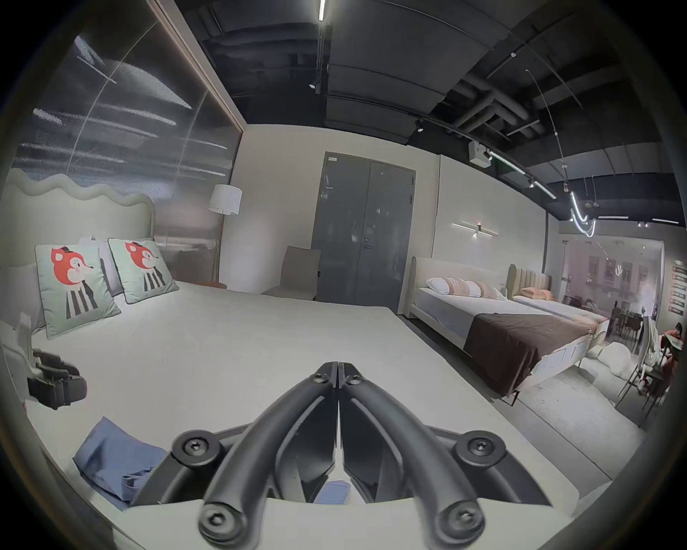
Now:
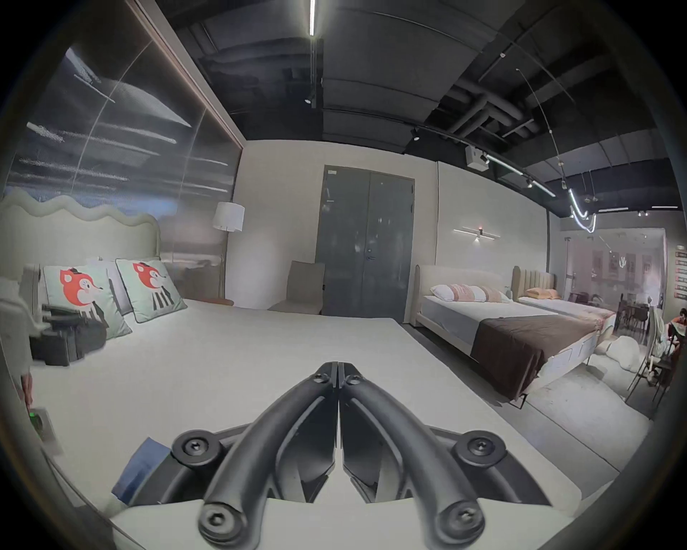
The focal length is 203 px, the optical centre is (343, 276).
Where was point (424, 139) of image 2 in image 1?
[428, 131]
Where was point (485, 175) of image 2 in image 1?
[486, 171]
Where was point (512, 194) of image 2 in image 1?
[513, 193]
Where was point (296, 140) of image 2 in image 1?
[297, 125]
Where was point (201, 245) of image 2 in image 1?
[196, 229]
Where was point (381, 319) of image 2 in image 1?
[377, 309]
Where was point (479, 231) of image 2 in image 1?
[478, 226]
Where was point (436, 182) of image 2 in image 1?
[437, 175]
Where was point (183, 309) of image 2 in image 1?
[174, 291]
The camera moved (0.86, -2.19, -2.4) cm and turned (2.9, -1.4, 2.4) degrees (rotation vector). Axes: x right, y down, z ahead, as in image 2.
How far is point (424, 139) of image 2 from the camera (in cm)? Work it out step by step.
In image 1: (428, 131)
Lens distortion: too large to triangulate
Depth ≈ 291.4 cm
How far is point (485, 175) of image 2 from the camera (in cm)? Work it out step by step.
In image 1: (486, 171)
Lens distortion: too large to triangulate
Depth ≈ 309.1 cm
